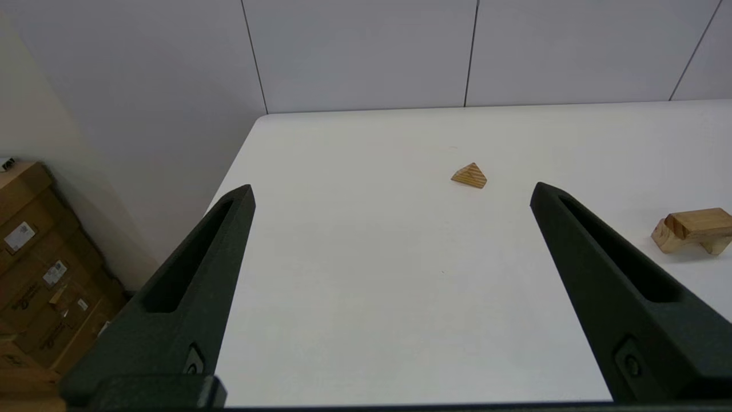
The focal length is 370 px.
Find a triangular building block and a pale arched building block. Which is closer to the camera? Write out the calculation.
Triangular building block: pixel (469, 176), depth ≈ 54.4 cm
Pale arched building block: pixel (664, 235), depth ≈ 42.2 cm
Depths: 42.2 < 54.4
Closer: pale arched building block
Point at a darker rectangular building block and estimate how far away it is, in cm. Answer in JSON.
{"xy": [702, 222], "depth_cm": 39.7}
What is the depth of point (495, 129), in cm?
65.4
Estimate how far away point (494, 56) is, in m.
0.67
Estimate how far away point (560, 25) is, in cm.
62.9
